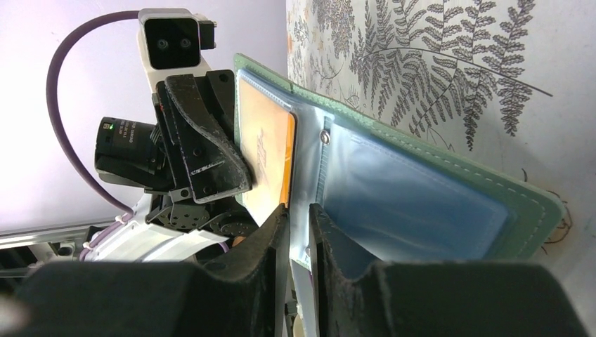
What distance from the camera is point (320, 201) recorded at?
14.0cm

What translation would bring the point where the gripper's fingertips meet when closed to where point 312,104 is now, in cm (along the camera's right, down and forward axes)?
(0.6, -4.6, -2.3)

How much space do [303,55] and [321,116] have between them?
30.2cm

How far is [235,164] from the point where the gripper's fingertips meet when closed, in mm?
56

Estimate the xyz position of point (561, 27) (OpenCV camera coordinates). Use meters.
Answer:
(0.065, -0.036, 0.076)

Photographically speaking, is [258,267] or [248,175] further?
[248,175]

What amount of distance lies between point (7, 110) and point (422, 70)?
2.541ft

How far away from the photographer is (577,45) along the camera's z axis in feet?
0.238

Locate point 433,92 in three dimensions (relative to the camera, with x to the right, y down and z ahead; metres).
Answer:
(0.057, -0.035, 0.131)

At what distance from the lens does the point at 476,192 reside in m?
0.083

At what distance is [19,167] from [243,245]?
0.817 m

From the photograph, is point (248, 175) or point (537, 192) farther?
point (248, 175)

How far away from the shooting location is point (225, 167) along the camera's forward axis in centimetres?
20.2

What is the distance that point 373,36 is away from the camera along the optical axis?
7.17 inches

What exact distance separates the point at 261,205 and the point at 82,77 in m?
0.593

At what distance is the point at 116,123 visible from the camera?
303 millimetres

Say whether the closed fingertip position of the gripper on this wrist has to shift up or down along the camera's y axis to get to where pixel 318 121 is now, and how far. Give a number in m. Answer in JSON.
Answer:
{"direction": "up", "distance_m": 0.039}

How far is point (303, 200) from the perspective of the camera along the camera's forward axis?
14.9 cm

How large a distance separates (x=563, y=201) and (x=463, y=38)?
2.53 inches

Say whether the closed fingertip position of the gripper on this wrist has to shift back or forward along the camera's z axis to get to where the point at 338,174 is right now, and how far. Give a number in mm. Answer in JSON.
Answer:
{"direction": "back", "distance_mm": 24}

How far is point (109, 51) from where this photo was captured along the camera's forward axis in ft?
1.836

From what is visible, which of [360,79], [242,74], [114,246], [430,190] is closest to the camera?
[430,190]

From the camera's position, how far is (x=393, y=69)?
16.3cm

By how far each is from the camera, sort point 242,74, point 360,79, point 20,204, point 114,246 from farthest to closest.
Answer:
point 20,204 → point 114,246 → point 360,79 → point 242,74

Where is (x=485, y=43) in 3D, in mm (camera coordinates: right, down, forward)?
(61, -43, 100)

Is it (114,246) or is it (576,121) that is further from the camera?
(114,246)
